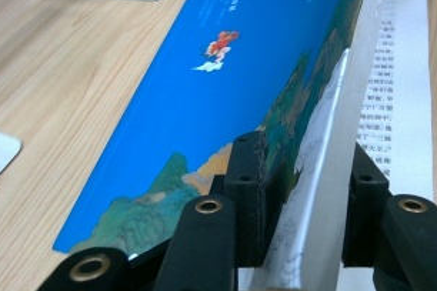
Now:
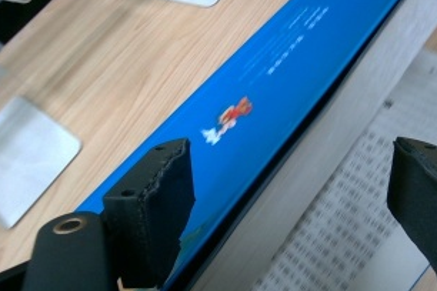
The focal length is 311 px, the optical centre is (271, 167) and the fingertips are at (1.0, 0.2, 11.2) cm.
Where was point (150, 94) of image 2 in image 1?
[104, 83]
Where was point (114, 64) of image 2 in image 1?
[53, 60]
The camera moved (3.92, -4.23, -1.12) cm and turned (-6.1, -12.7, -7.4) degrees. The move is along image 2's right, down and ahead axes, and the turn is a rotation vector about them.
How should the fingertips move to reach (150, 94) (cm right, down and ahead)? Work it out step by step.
In image 1: (104, 83)
Lens distortion: small
Corrected for the turn = (104, 83) rotated by (6.1, 12.7, 7.4) degrees = (193, 39)
Parallax in y = 39 - 94 = -55 px
Pixels from centre = 39 - 167 = -128 px
Depth = (focal length * move down - pixels from centre * move ahead) / parallax = (311 * (-4.23) - (-128) * (-1.12)) / (-55) = (-1315.53 - 143.36) / (-55) = -1458.89 / (-55) = 26.5 cm
Right of the camera = (x - centre x) * depth / focal length = (150 - 271) * 26.5 / 311 = -10.3 cm
Down from the camera = (y - centre y) * depth / focal length = (94 - 167) * 26.5 / 311 = -6.2 cm
From the fingertips = (right, down, depth) - fingertips = (-10.3, -6.2, 26.5) - (1.0, 0.2, 11.2) = (-11.3, -6.4, 15.3) cm
Is that point where the fingertips would close? no
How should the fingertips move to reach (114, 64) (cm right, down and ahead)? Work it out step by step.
In image 1: (53, 60)
Lens distortion: small
Corrected for the turn = (53, 60) rotated by (6.1, 12.7, 7.4) degrees = (152, 15)
Parallax in y = 15 - 64 = -49 px
Pixels from centre = 15 - 167 = -152 px
Depth = (focal length * move down - pixels from centre * move ahead) / parallax = (311 * (-4.23) - (-152) * (-1.12)) / (-49) = (-1315.53 - 170.24) / (-49) = -1485.77 / (-49) = 30.3 cm
Right of the camera = (x - centre x) * depth / focal length = (114 - 271) * 30.3 / 311 = -15.3 cm
Down from the camera = (y - centre y) * depth / focal length = (64 - 167) * 30.3 / 311 = -10.0 cm
From the fingertips = (right, down, depth) - fingertips = (-15.3, -10.0, 30.3) - (1.0, 0.2, 11.2) = (-16.3, -10.2, 19.1) cm
Is that point where the fingertips would close? no
